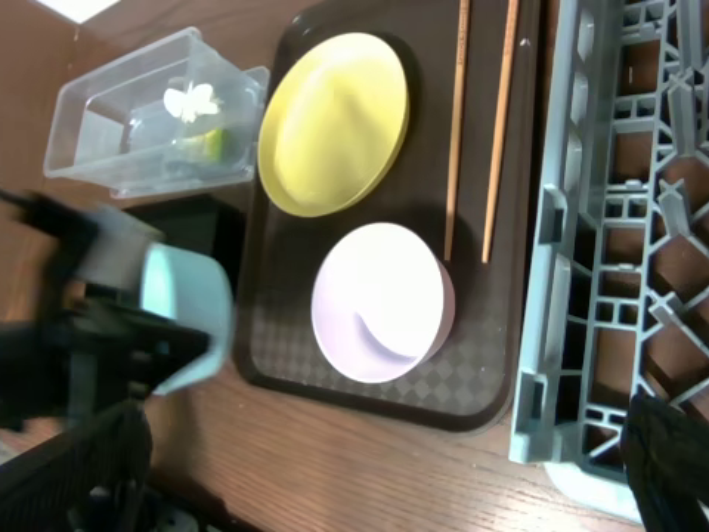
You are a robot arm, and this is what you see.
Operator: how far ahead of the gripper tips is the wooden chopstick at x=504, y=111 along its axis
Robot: 31.4 cm or so.
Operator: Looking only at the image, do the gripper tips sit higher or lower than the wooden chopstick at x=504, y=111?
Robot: The gripper tips are lower in the image.
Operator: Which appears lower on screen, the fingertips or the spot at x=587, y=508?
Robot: The spot at x=587, y=508 is lower in the picture.
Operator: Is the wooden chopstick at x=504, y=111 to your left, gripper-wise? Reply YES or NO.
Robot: NO
